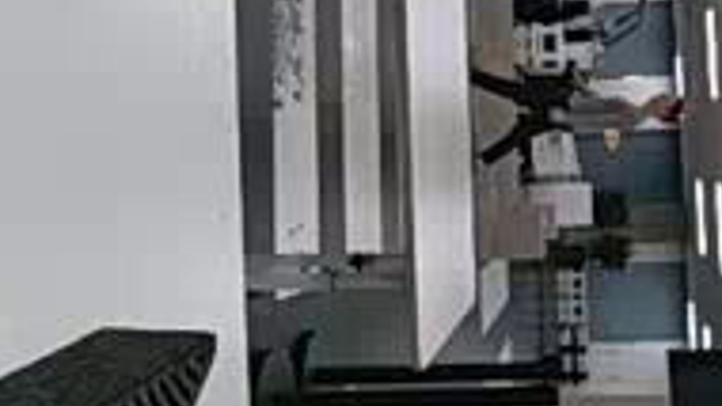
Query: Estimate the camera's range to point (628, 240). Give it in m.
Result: 10.94
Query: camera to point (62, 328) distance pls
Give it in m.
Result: 0.49
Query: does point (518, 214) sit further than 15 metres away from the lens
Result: No.
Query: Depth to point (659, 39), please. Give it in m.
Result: 9.40
